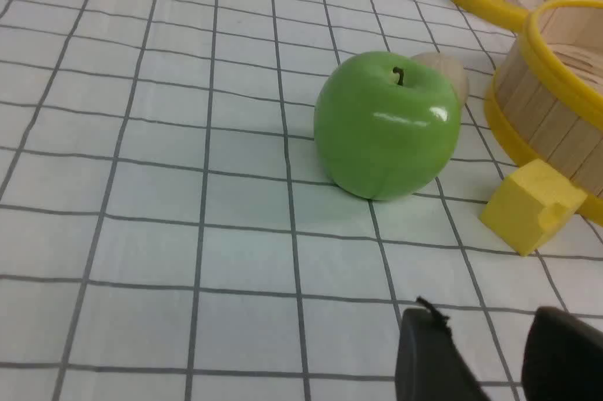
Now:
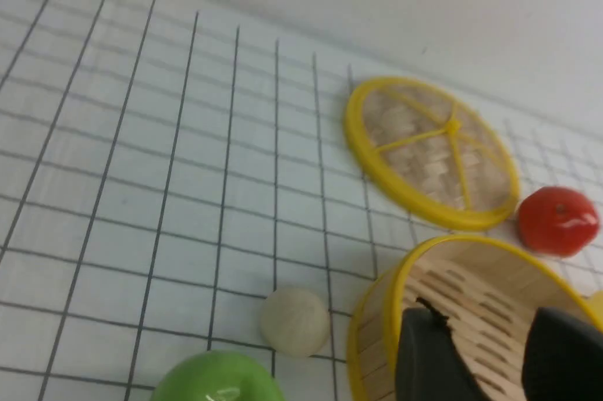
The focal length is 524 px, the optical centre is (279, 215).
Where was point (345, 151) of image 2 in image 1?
out of view
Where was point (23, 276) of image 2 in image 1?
[161, 63]
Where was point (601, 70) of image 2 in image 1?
out of view
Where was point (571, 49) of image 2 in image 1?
out of view
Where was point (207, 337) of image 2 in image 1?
hidden
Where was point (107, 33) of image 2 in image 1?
out of view
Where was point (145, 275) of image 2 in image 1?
[272, 66]
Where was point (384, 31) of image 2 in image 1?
out of view
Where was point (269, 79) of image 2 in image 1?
out of view
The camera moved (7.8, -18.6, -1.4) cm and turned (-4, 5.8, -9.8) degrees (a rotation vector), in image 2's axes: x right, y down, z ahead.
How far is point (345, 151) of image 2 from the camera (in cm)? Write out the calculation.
In image 1: out of view, so can't triangulate
Estimated depth ≈ 59.5 cm
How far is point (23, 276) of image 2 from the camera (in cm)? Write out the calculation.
In image 1: (161, 63)
Lens distortion: small
Corrected for the turn = (161, 63) rotated by (4, -5.8, 9.8) degrees = (133, -6)
Disparity in y = -6 − 276 = -282 px
Pixels from centre = -6 − 215 = -221 px
Depth = (focal length × move down − pixels from centre × move ahead) / disparity = (524 × (-18.6) − (-221) × (-1.4)) / (-282) = (-9746.4 − 309.4) / (-282) = -10055.8 / (-282) = 35.7 cm
